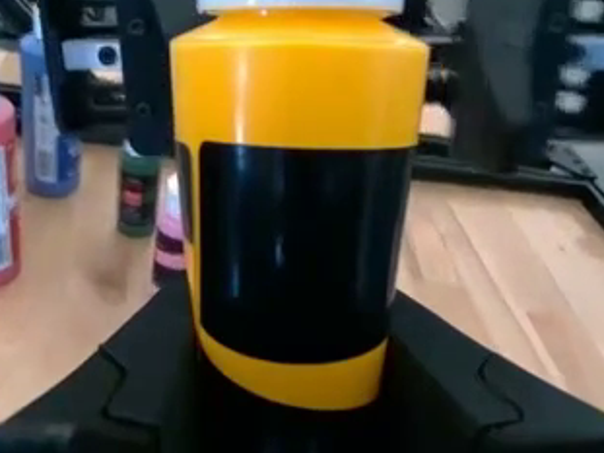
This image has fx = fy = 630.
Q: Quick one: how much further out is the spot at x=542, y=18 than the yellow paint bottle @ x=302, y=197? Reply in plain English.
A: From the viewpoint, the spot at x=542, y=18 is farther than the yellow paint bottle @ x=302, y=197 by approximately 10 cm.
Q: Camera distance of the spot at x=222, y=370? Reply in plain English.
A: The estimated depth of the spot at x=222, y=370 from the camera is 8 cm.
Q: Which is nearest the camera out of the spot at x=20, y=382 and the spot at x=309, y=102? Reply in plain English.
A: In this photo, of the spot at x=20, y=382 and the spot at x=309, y=102, the one closer to the camera is the spot at x=309, y=102.
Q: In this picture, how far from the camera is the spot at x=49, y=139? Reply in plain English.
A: The z-distance from the camera to the spot at x=49, y=139 is 50 cm.
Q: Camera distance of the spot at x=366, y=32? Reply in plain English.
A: The depth of the spot at x=366, y=32 is 7 cm.
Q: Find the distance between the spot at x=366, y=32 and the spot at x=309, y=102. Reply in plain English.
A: The direct distance between the spot at x=366, y=32 and the spot at x=309, y=102 works out to 1 cm.
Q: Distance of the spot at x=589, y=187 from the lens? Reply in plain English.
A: The z-distance from the camera to the spot at x=589, y=187 is 73 cm.
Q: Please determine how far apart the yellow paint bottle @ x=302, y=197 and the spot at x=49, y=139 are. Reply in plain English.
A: The 3D distance between the yellow paint bottle @ x=302, y=197 and the spot at x=49, y=139 comes to 48 cm.
